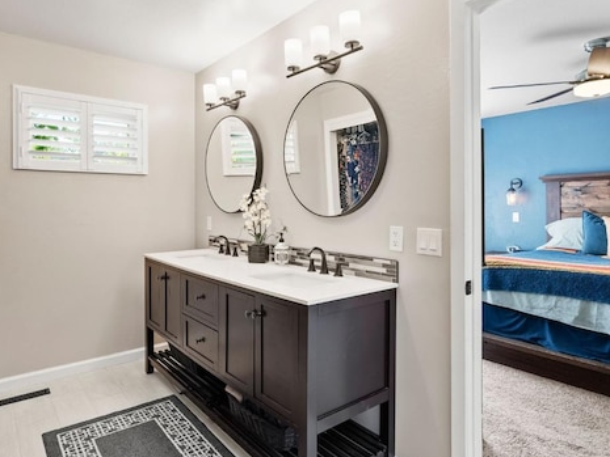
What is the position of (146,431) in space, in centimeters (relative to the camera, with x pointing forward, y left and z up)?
(220, 89, -113)

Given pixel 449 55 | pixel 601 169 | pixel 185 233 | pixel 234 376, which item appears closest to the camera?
pixel 449 55

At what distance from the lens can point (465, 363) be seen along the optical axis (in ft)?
5.60

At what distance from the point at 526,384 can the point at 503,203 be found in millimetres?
3178

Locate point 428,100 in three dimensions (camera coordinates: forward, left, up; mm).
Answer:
(1779, -535, 568)

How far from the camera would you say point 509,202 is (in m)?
5.54

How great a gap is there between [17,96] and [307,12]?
205 cm

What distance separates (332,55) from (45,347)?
9.19ft

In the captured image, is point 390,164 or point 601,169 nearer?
point 390,164

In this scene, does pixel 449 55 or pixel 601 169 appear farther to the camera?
pixel 601 169

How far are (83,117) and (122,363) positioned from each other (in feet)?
6.42

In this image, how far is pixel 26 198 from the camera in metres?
2.67

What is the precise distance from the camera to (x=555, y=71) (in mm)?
3740

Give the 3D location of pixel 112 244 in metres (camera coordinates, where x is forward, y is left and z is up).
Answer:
(3.07, 1.54, -0.12)

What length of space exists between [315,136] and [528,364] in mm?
2422

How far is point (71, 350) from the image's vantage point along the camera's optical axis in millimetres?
2912

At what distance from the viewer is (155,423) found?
229 cm

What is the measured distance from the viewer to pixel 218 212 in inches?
127

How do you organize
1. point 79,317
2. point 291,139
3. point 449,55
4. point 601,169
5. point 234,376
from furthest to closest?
point 601,169 → point 79,317 → point 291,139 → point 234,376 → point 449,55

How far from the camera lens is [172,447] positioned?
208 centimetres

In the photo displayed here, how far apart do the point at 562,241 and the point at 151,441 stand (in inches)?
187

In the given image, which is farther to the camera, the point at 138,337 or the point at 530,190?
the point at 530,190

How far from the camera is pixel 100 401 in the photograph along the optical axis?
253 cm
